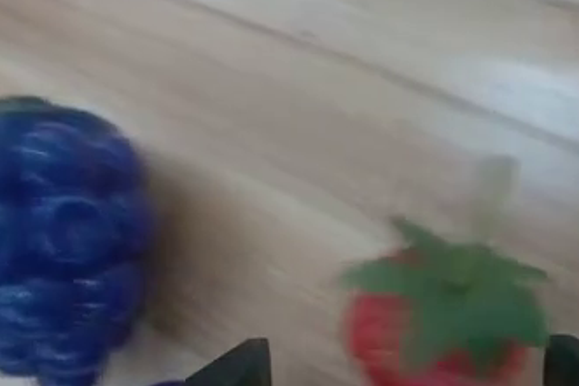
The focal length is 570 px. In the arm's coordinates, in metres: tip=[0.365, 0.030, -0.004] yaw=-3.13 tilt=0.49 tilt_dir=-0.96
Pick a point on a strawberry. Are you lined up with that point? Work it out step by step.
Strawberry: at (445, 327)
Spot straight below the gripper: (412, 354)
Offset right in the image ≈ 0.006 m
Offset up in the image ≈ 0.006 m
Image right, in the arm's axes = (cos(yaw), sin(yaw)) = (cos(-3.13), sin(-3.13)) = (-1.000, -0.012)
Image up, in the arm's axes = (-sin(yaw), cos(yaw)) = (0.012, -1.000)
Move = offset right × image right + offset up × image up = 0.006 × (-1.000, -0.012) + 0.006 × (0.012, -1.000) = (-0.006, -0.006) m
New position = tip + move = (0.365, 0.030) + (-0.006, -0.006) = (0.359, 0.024) m
Distance to move = √((-0.006)² + (-0.006)²) = 0.008 m
Lined up (within 0.02 m)? 0.008 < 0.02, so yes
